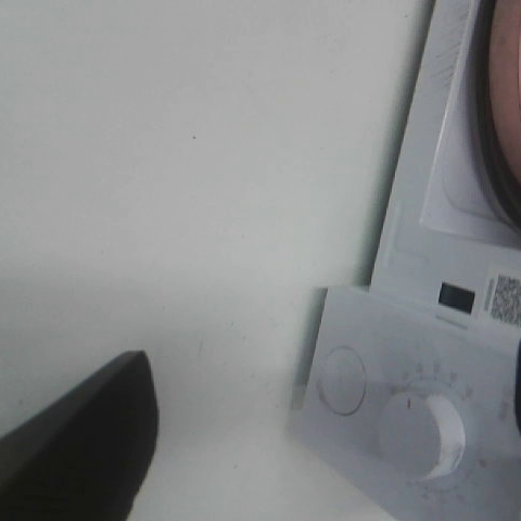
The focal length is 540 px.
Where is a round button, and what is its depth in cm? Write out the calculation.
Location: (343, 375)
Edge pixels: (341, 346), (341, 414)
Span in the image = 414 - 346 = 68 px
Physical span ≈ 3.6 cm
Depth = focal length * physical span / span in the image = 540 * 3.6 / 68 = 28.6 cm
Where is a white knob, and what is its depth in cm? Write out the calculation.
Location: (420, 428)
Edge pixels: (379, 435), (465, 435)
Span in the image = 465 - 379 = 86 px
Physical span ≈ 3.9 cm
Depth = focal length * physical span / span in the image = 540 * 3.9 / 86 = 24.5 cm
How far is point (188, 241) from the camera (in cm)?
27.4
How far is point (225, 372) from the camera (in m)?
0.31
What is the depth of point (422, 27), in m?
0.34
